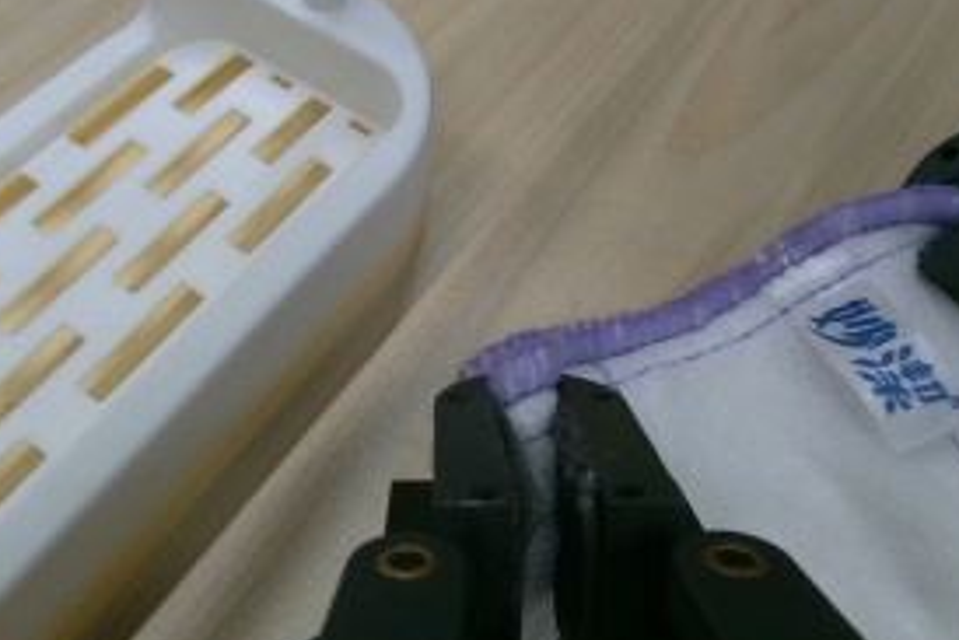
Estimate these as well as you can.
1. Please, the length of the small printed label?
0.022m.
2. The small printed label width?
0.011m.
